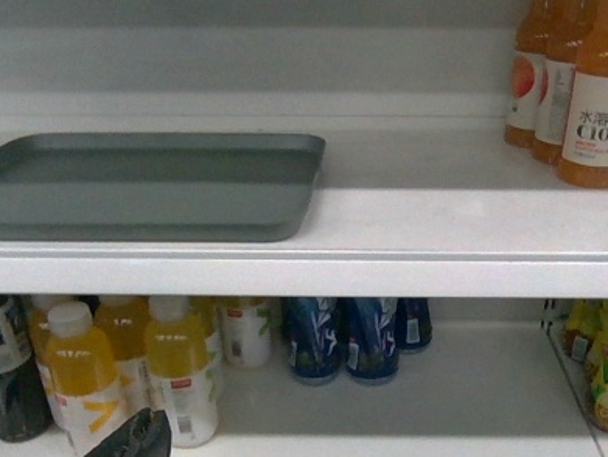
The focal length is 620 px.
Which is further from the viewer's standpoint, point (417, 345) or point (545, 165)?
point (417, 345)

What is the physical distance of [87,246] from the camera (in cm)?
50.6

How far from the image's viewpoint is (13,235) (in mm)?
518

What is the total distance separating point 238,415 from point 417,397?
0.221m

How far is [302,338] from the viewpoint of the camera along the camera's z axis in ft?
2.521

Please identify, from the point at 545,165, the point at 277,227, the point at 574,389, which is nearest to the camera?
the point at 277,227

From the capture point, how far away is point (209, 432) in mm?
698

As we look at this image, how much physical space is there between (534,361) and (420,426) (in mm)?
207

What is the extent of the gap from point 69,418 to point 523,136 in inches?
22.76

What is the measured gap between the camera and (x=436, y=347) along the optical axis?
0.848 m

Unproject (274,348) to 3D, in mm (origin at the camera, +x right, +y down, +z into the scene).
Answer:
(-40, 168, 862)

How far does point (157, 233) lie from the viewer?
50.2cm

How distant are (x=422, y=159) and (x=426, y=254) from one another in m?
0.230

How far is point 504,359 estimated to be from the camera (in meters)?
0.817

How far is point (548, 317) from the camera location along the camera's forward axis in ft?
2.857

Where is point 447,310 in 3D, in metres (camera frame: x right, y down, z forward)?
(0.208, 0.119, 0.886)

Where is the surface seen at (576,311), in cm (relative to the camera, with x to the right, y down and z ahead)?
(36.0, 11.0, 79.1)

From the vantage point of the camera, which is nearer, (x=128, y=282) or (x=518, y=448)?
(x=128, y=282)

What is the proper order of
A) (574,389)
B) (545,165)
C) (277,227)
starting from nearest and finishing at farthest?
1. (277,227)
2. (545,165)
3. (574,389)

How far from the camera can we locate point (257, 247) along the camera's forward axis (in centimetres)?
48.8

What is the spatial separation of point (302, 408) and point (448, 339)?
0.801 feet

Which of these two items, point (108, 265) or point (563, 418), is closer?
point (108, 265)

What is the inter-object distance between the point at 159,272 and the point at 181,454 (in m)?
0.301
